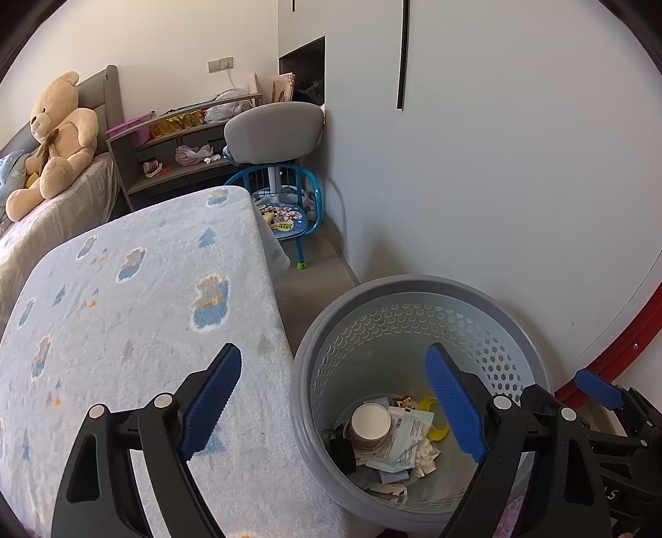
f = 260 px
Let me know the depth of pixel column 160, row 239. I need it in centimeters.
roughly 39.5 cm
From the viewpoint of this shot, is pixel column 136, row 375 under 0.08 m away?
no
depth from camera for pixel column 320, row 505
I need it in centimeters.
roughly 13.6 cm
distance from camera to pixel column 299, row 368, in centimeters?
roughly 19.9 cm
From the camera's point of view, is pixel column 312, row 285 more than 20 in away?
yes
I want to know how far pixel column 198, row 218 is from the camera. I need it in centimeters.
roughly 44.0 cm
